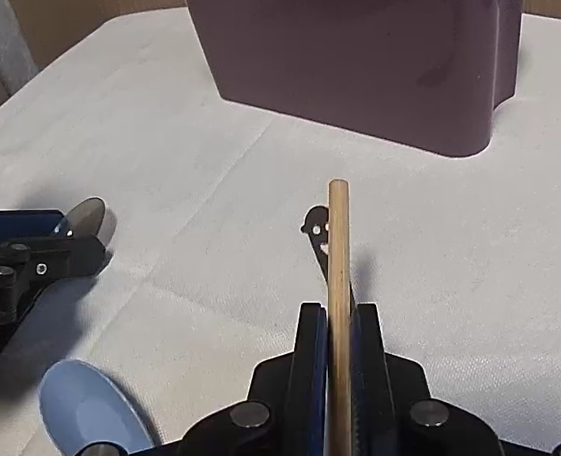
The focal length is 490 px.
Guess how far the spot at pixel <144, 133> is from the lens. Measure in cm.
Roughly 30.1 cm.

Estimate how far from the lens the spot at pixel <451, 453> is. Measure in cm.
About 6.9 cm.

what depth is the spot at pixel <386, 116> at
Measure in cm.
The depth is 23.1 cm.

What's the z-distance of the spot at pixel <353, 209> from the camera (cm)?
It's 21.6 cm away.

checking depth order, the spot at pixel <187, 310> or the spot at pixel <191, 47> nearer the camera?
It looks like the spot at pixel <187, 310> is nearer.

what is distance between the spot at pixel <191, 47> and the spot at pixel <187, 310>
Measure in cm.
About 25.9 cm.

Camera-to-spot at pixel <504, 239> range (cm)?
It's 18.5 cm away.

